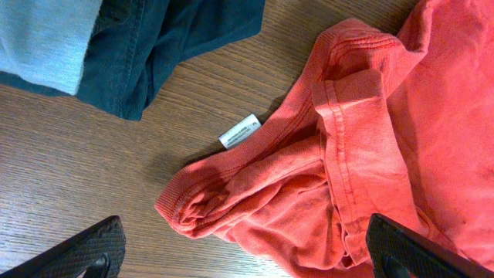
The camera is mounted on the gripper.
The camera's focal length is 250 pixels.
how far is the dark blue garment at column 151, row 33 off the gripper centerline, left or right? Use a full sentence. Seen from the wrist camera, the dark blue garment is offset from the fingertips by 0.053 m to the left.
alignment move for the light blue-grey fabric at column 45, row 25? Use a full sentence. In the plane perpendicular to the gripper's axis, the tool must move to align with the light blue-grey fabric at column 45, row 25 by 0.080 m to the left and 0.069 m up.
What is the separation between the fingertips and the small white tag? Use a full sentence. The distance from the fingertips to the small white tag is 0.111 m.
Ignoring left-right and up-down, how far ahead of the fingers along the gripper's pointing direction is the dark blue garment? Use a full sentence. The dark blue garment lies ahead of the gripper tips, along the gripper axis, by 0.079 m.
How much further along its pointing direction must the tool tip go to reach the level of the light blue-grey fabric at column 45, row 25? Use a full sentence. In the gripper's forward direction, the gap from the tips to the light blue-grey fabric at column 45, row 25 measures 0.037 m.
